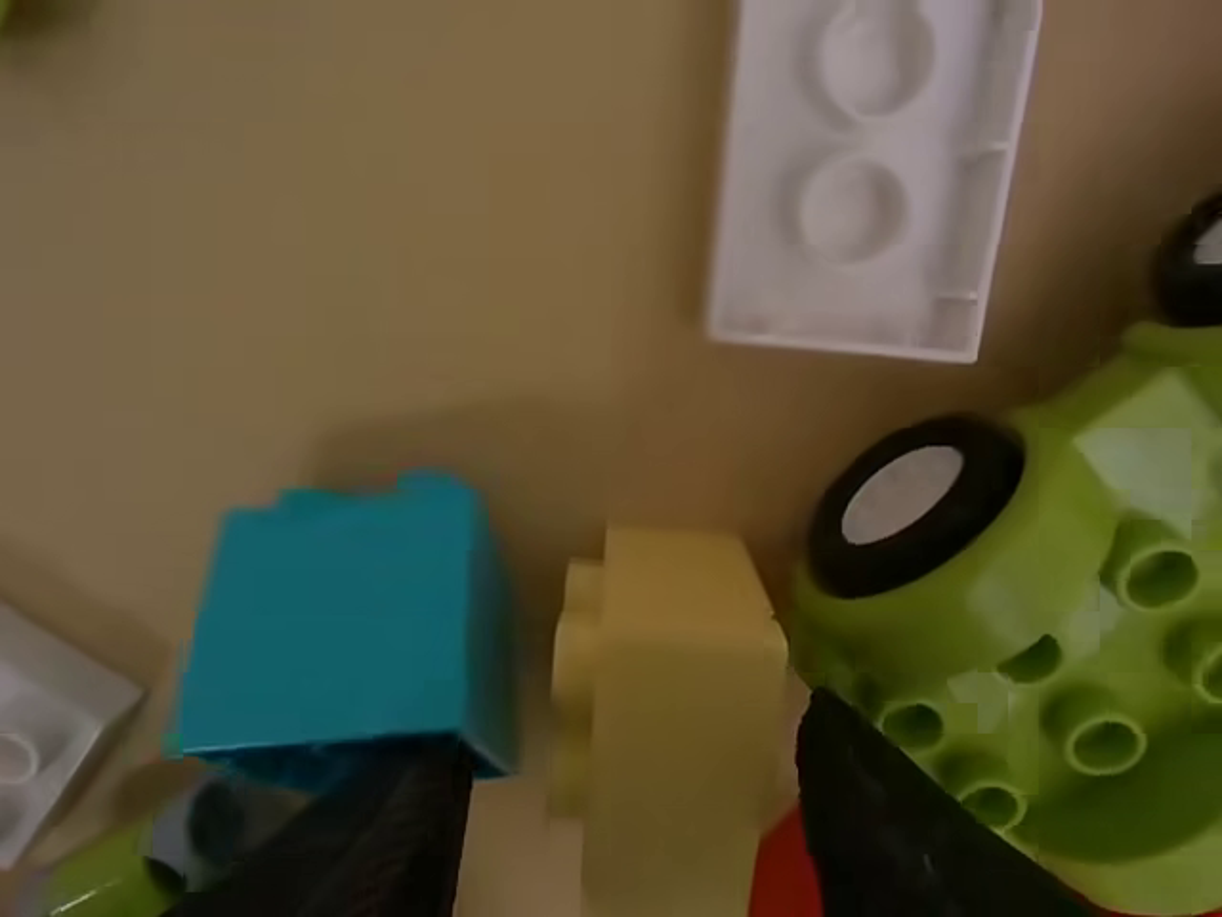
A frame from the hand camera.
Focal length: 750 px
The physical width of the teal block comes out to 1.5 inches.
The camera is separated from the green chassis by 3.3 inches.
By my estimate, the teal block is 3.2 inches from the camera.
